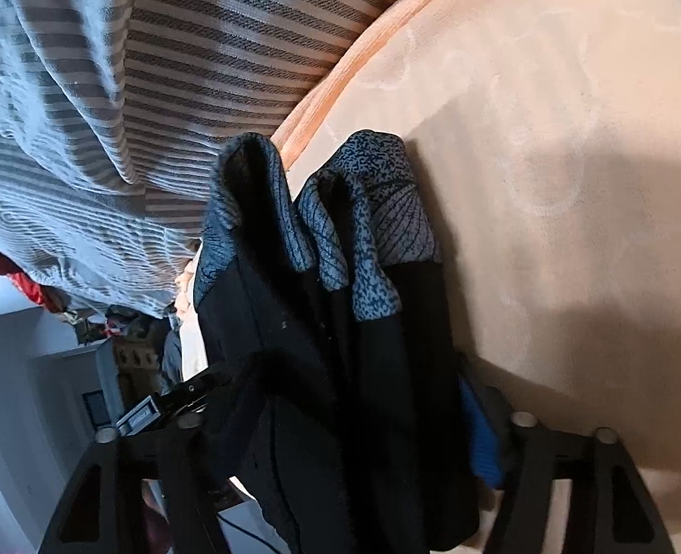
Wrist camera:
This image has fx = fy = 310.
In this photo, of the pants located at <354, 364> and the spot at <404, 66>, the more distant one is the spot at <404, 66>.
Taking depth into account, the spot at <553, 172> and the spot at <324, 353> are 99 millimetres apart.
The distance of the pants located at <354, 364> from the spot at <596, 122> is about 117 millimetres.
Ranking the spot at <596, 122> and the spot at <395, 481> by depth, the farther comes out as the spot at <395, 481>.
Behind the spot at <601, 282>, at a greater camera distance, sits the spot at <467, 498>, by 20 millimetres.
The image puts the spot at <553, 172> at a depth of 83 millimetres.
